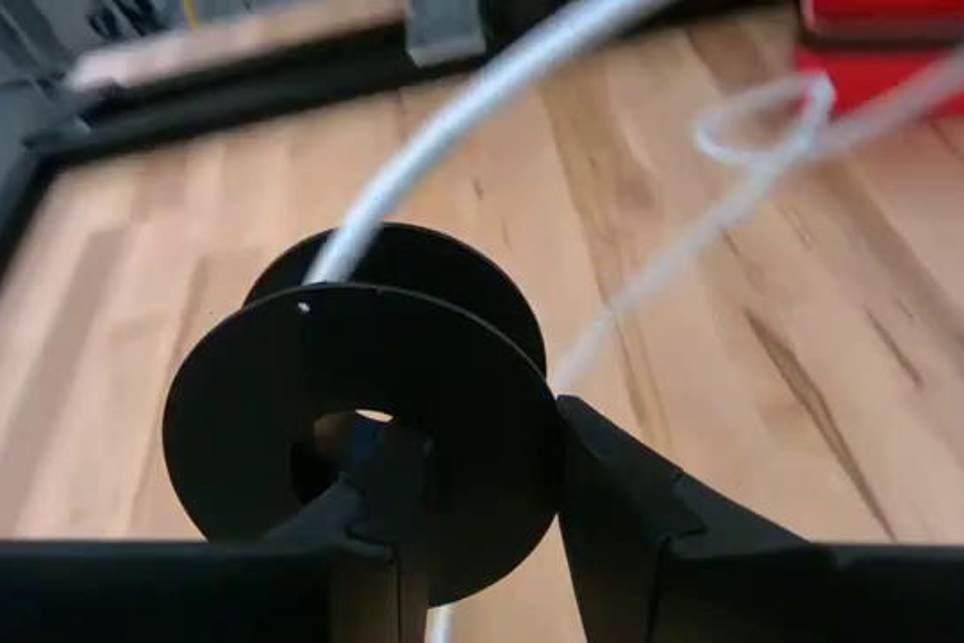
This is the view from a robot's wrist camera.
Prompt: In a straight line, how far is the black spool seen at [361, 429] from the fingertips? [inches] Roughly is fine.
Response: 1

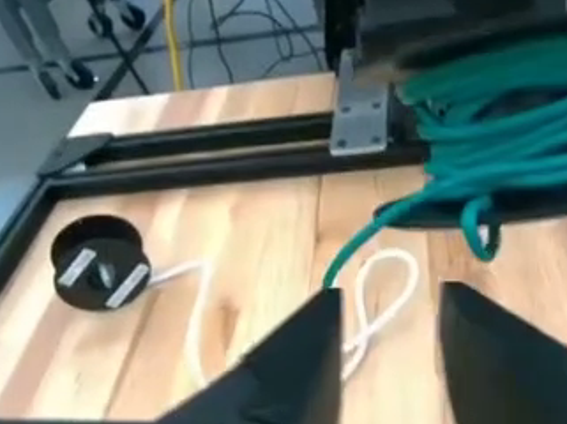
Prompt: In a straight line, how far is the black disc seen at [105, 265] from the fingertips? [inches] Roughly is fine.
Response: 14

